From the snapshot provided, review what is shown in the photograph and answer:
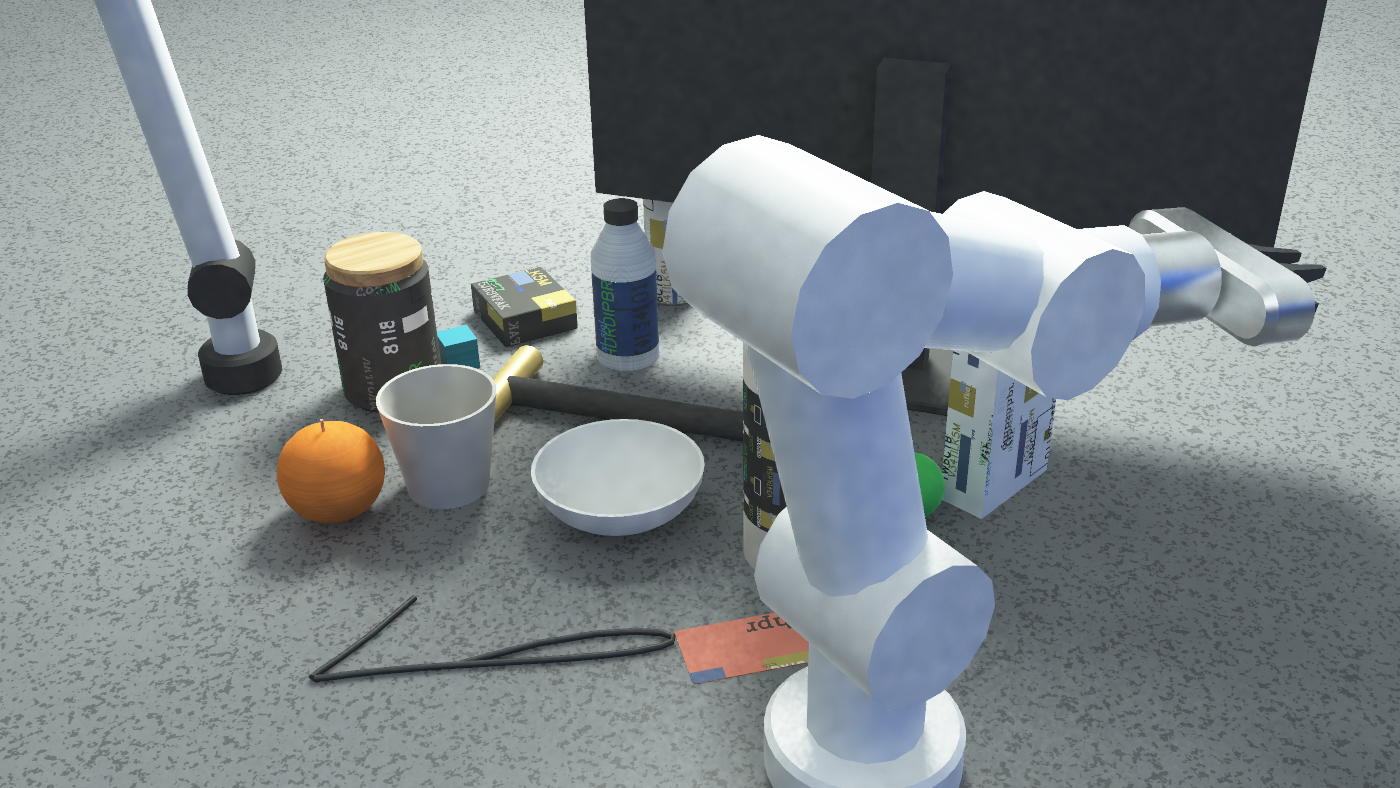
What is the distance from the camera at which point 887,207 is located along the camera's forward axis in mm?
582

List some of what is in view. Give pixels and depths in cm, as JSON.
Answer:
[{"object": "monitor", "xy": [968, 104], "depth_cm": 112.1}, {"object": "box", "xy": [524, 306], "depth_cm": 130.0}]

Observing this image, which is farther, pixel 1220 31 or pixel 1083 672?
pixel 1220 31

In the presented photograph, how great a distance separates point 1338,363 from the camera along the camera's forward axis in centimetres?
124.5

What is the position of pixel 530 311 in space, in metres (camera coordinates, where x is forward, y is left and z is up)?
(1.293, 0.158, 0.077)

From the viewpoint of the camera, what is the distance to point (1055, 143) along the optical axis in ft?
3.65

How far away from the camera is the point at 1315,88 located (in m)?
1.87

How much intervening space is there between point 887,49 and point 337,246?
486mm

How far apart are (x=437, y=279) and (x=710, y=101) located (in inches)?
15.07

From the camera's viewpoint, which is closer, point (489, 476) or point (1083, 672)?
point (1083, 672)

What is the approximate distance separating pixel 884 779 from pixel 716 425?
16.29 inches

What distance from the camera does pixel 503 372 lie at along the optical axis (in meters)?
1.21

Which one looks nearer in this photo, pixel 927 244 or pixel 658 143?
pixel 927 244

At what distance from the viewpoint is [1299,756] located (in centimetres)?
84.4

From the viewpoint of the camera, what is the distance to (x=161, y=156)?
112.5cm

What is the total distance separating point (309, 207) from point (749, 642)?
892 millimetres

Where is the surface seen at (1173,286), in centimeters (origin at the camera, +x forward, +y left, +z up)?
(81.8, -27.9, 6.3)

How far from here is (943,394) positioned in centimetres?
119.3
